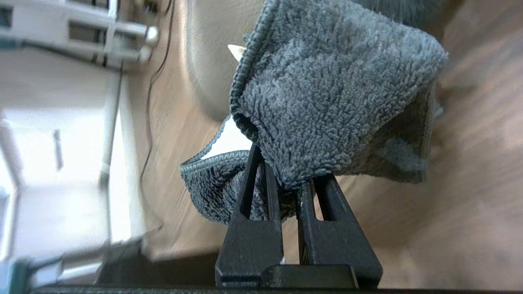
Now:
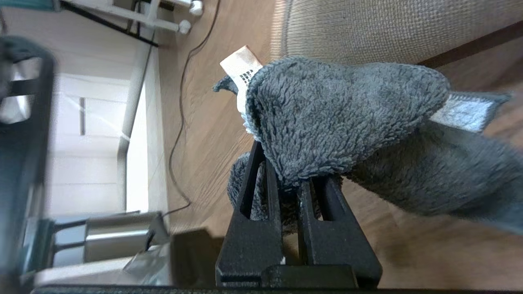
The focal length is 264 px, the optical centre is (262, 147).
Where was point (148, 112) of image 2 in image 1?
[124, 139]
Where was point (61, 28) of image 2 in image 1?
[27, 65]
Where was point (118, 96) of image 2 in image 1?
[94, 125]
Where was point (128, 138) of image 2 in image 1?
[108, 167]
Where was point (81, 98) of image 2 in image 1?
[56, 130]
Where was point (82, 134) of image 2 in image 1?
[59, 169]
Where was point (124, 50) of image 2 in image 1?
[95, 80]
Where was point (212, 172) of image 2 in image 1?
[178, 191]
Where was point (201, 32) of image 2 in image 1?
[160, 55]
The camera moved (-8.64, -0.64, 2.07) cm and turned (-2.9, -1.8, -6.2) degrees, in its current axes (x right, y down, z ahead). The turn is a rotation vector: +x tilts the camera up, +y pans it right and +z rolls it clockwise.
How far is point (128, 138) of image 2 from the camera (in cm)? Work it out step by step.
Match in image 1: (108, 167)
Lens distortion: small
Without the rotation = (108, 167) rotated by (2.9, 1.8, 6.2) degrees = (119, 137)
Shift in x = 119 − 128 = -9 px, too small to triangulate
Estimated depth ≈ 195.0 cm
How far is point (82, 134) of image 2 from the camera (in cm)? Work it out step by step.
Match in image 1: (59, 169)
Lens distortion: small
Without the rotation = (59, 169) rotated by (2.9, 1.8, 6.2) degrees = (72, 134)
Shift in x = 72 − 82 = -10 px
Pixels from centre = 72 − 262 = -190 px
Depth = (focal length × move right − pixels from centre × move ahead) / shift = (264 × (-8.64) − (-190) × 2.07) / (-10) = (-2280.96 − (-393.3)) / (-10) = -1887.66 / (-10) = 188.8 cm
